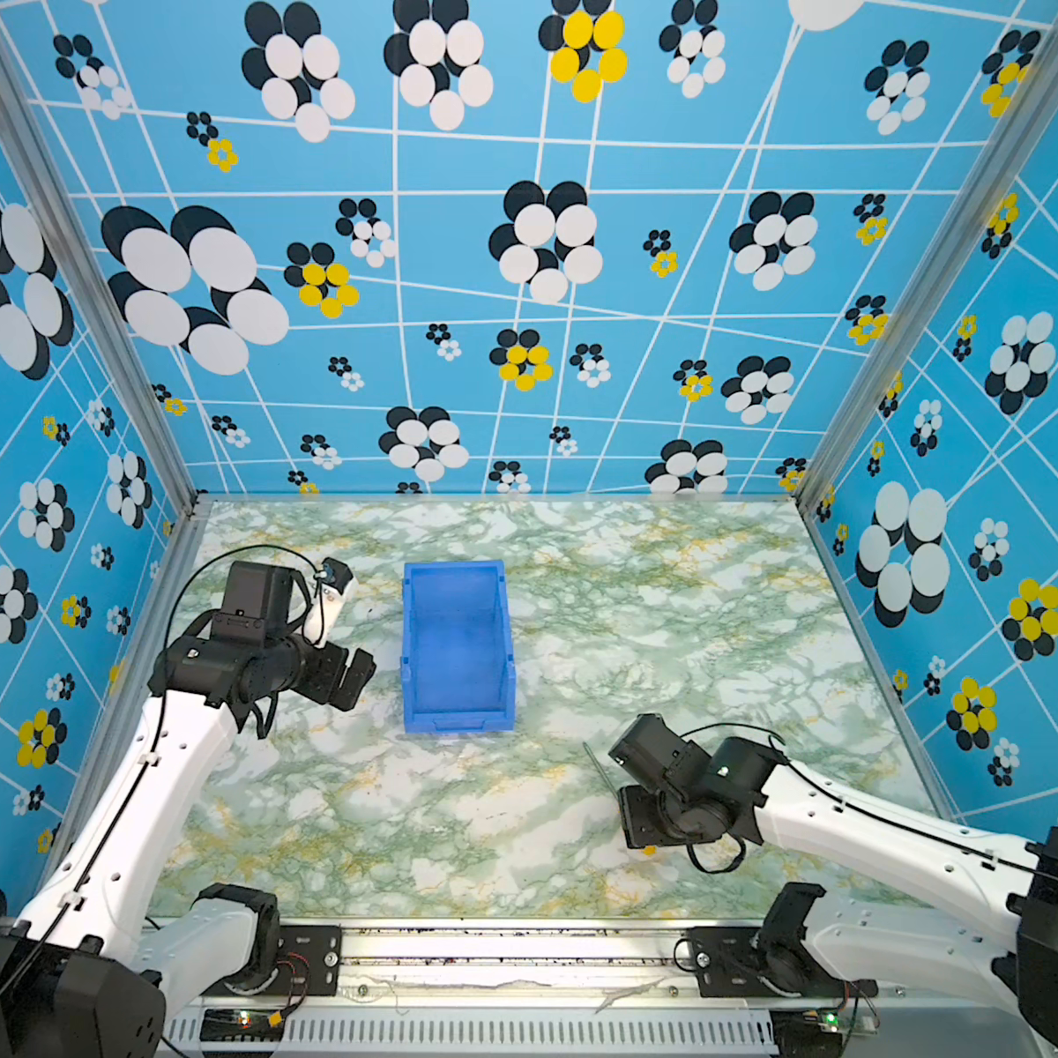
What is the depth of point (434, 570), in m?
0.987
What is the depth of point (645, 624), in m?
1.050
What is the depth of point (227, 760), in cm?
90.6
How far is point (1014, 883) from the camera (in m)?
0.433
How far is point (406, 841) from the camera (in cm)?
83.9
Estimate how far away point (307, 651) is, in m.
0.674
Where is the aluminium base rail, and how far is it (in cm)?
(420, 989), 73.5 cm
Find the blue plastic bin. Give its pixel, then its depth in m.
(456, 641), 1.027 m
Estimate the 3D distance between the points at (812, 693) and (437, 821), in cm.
58.4
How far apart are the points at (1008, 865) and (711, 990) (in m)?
0.408
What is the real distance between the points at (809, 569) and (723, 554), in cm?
14.5
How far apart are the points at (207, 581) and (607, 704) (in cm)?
68.8
